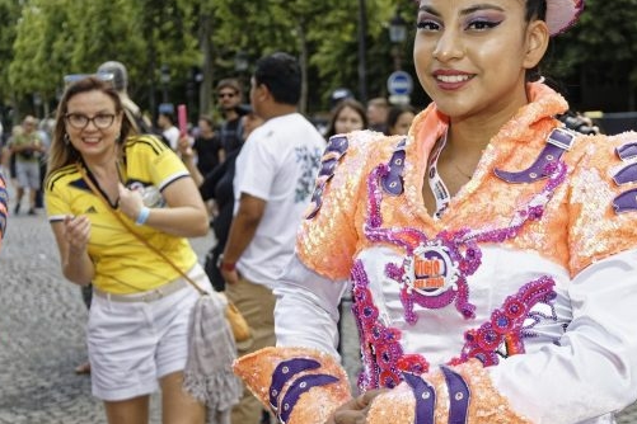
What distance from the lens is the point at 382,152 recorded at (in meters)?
1.96

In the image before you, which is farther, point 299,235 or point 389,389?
point 299,235

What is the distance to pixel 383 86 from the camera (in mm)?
37991

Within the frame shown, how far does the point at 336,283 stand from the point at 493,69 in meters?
0.57

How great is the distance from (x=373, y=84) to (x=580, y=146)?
121 feet

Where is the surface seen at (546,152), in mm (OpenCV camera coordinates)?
(428, -111, 1747)

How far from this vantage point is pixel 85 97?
3800 mm

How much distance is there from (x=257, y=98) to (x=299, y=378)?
322cm

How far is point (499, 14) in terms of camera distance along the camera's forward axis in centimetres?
173

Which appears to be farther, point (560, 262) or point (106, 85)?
point (106, 85)

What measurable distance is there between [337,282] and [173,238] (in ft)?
6.73

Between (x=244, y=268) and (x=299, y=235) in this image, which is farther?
(x=244, y=268)

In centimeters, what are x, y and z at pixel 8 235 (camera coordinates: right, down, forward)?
(-518, 39, 1552)

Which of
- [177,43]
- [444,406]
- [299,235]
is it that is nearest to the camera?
[444,406]

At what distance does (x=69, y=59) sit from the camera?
53076 mm

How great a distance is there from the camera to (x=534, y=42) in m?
1.81

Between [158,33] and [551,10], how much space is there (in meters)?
39.1

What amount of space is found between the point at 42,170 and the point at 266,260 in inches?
585

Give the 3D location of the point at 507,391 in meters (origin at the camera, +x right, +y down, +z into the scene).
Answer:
(0.30, 0.29, 1.50)

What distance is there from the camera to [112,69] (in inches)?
239

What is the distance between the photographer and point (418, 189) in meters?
1.82

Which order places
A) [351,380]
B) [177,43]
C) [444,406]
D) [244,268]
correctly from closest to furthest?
[444,406], [244,268], [351,380], [177,43]

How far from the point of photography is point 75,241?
3.56 metres
